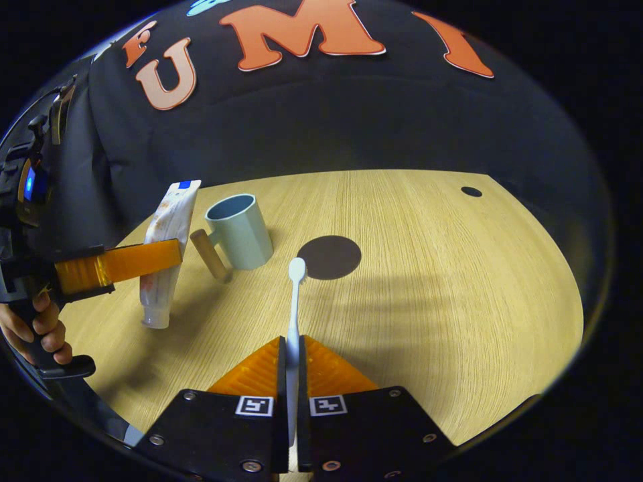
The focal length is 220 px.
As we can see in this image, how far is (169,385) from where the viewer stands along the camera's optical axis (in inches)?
5.58

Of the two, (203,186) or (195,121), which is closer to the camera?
(195,121)

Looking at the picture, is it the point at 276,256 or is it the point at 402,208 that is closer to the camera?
the point at 276,256

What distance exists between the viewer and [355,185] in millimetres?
480

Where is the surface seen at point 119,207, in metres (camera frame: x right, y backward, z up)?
(-0.894, -0.628, 0.186)

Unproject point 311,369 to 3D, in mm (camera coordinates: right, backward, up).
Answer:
(-2, -96, -78)

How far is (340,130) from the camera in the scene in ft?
1.559

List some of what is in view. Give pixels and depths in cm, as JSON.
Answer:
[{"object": "dark round coaster", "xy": [329, 256], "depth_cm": 29.8}, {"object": "pale blue cup", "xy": [239, 231], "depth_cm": 26.0}, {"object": "slim white toothbrush", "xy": [295, 301], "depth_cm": 15.9}]

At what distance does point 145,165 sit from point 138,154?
0.067 metres

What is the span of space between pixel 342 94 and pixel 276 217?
0.375 metres

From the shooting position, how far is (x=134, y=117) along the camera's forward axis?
44.2 centimetres

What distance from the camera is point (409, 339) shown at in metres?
0.183

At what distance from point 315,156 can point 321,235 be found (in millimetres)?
328

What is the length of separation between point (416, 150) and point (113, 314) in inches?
31.50

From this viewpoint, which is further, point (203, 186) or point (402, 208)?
point (203, 186)

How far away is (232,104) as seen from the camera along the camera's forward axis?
1.444 feet

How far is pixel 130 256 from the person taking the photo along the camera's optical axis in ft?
0.409

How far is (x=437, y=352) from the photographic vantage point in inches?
6.40
